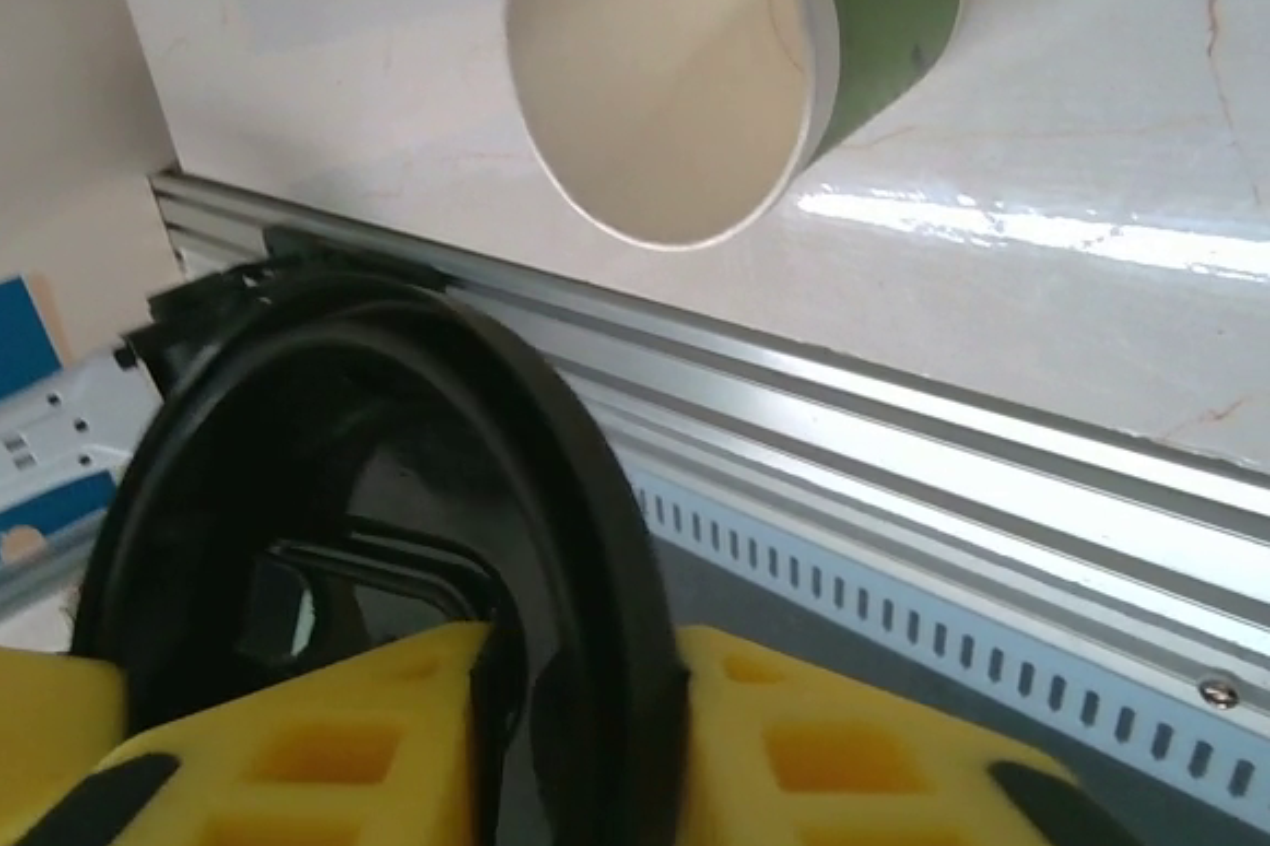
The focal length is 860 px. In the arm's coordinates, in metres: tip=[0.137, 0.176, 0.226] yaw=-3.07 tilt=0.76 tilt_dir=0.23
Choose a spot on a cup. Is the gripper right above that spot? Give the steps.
Cup: at (718, 16)
Where the gripper would land: (1136, 156)
Gap right in the picture ~ -0.117 m
Gap up in the picture ~ 0.023 m
Picture right, in the arm's axes = (cos(yaw), sin(yaw)) = (cos(-3.07), sin(-3.07)) = (-0.997, -0.072)
Picture up, in the arm's axes = (-sin(yaw), cos(yaw)) = (0.072, -0.997)
Move = gap right * picture right + gap up * picture up = -0.117 * (-0.997, -0.072) + 0.023 * (0.072, -0.997) = (0.118, -0.015) m
New position = tip + move = (0.137, 0.176) + (0.118, -0.015) = (0.255, 0.161) m
Distance to move = sqrt(0.118**2 + (-0.015)**2) = 0.119 m
Lined up (within 0.02 m)? 0.119 >= 0.02, so no
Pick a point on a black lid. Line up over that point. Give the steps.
Black lid: at (363, 442)
Where the gripper would land: (1136, 156)
Gap right in the picture ~ -0.050 m
Gap up in the picture ~ -0.001 m
Picture right, in the arm's axes = (cos(yaw), sin(yaw)) = (cos(-3.07), sin(-3.07)) = (-0.997, -0.072)
Picture up, in the arm's axes = (-sin(yaw), cos(yaw)) = (0.072, -0.997)
Move = gap right * picture right + gap up * picture up = -0.050 * (-0.997, -0.072) + (-0.001) * (0.072, -0.997) = (0.050, 0.005) m
New position = tip + move = (0.137, 0.176) + (0.050, 0.005) = (0.187, 0.181) m
Distance to move = sqrt(0.050**2 + 0.005**2) = 0.050 m
Lined up already (within 0.02 m)? 0.050 >= 0.02, so no
